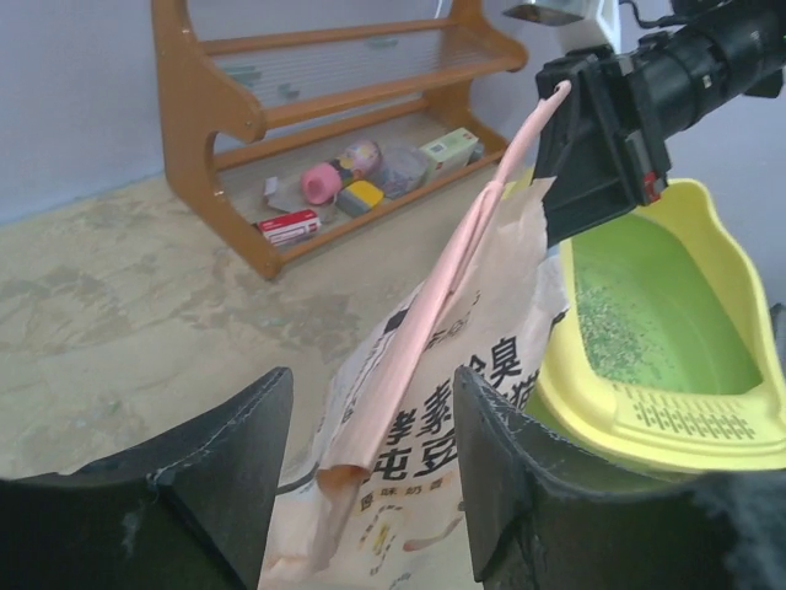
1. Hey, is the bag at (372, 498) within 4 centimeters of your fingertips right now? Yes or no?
No
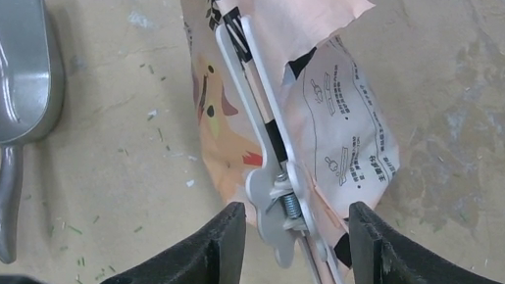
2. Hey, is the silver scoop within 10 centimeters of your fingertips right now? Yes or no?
No
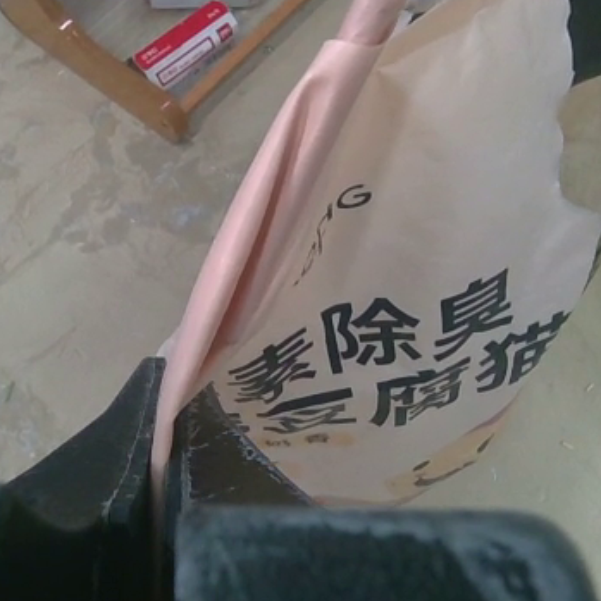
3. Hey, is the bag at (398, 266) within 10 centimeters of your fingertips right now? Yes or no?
Yes
